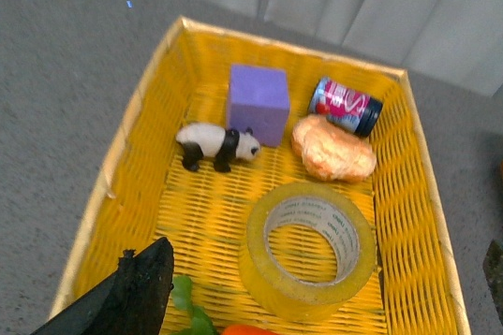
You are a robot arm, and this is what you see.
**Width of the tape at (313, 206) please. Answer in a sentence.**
The real-world width of the tape at (313, 206) is close to 11.8 centimetres.

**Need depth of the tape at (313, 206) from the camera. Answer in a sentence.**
In this image, the depth of the tape at (313, 206) is roughly 33.9 centimetres.

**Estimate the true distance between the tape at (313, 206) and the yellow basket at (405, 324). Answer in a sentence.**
The distance separating the tape at (313, 206) and the yellow basket at (405, 324) is roughly 12.8 centimetres.

